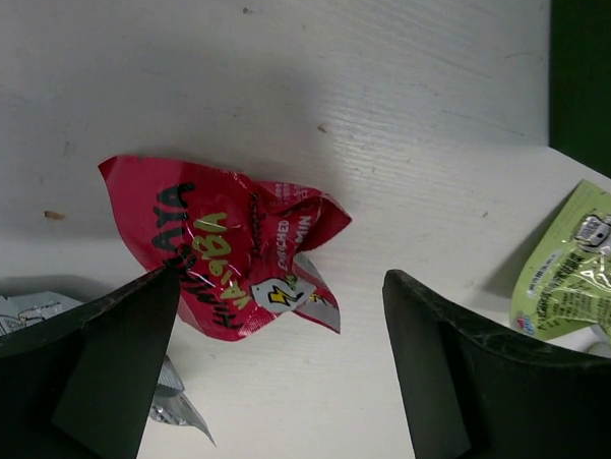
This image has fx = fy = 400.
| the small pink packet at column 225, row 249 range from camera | 6 inches |
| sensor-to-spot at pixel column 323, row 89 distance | 6 inches |
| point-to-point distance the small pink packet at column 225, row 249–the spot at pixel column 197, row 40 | 3 inches |
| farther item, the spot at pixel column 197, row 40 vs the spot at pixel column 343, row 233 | the spot at pixel column 343, row 233 |
